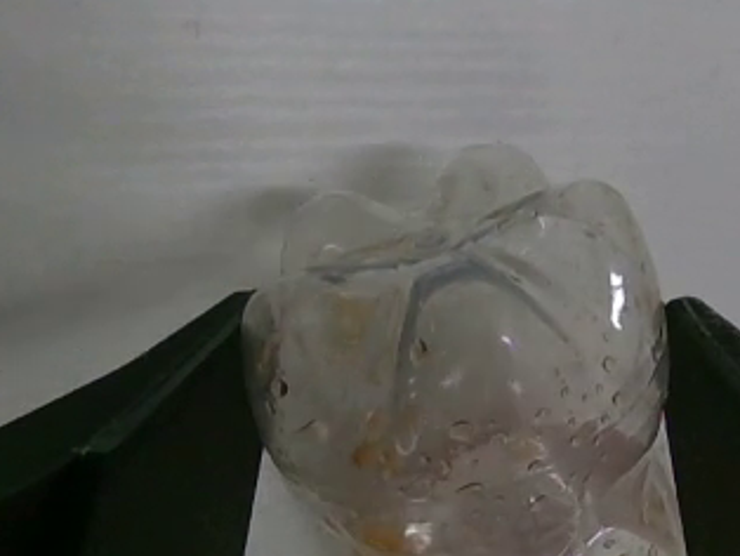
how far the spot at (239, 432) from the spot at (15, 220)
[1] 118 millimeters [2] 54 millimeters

2

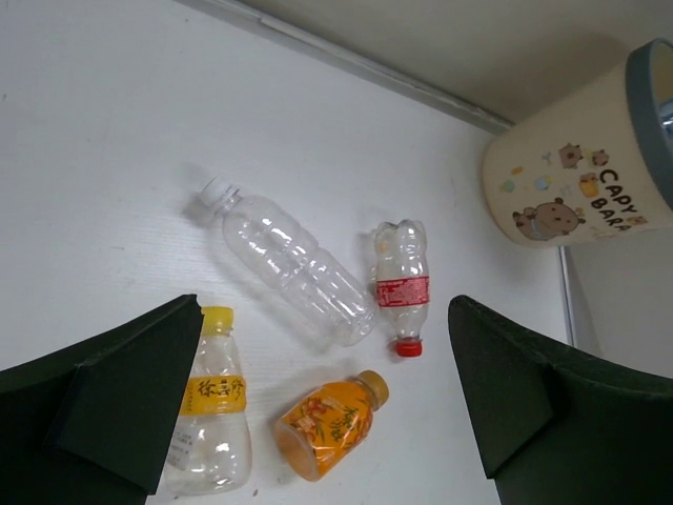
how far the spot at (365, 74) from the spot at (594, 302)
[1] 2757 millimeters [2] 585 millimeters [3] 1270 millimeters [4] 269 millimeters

2

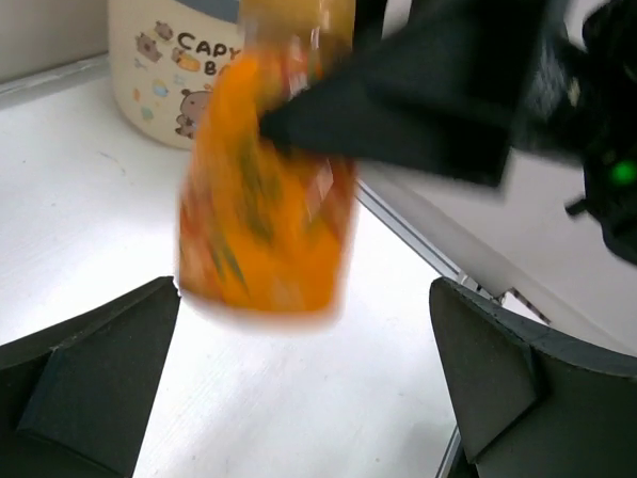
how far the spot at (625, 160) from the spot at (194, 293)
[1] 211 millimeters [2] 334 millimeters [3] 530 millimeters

1

